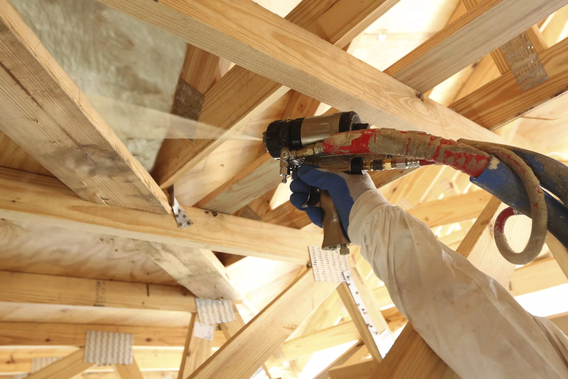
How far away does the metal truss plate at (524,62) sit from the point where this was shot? 1296 millimeters from the camera.
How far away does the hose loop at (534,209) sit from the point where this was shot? 745 millimeters from the camera.
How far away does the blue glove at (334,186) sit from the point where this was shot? 1032 millimeters from the camera.
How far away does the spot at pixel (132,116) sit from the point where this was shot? 1310 millimeters from the camera.
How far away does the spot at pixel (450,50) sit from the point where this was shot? 1119 millimeters from the camera.
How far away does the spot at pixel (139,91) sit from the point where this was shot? 1286 millimeters from the camera.
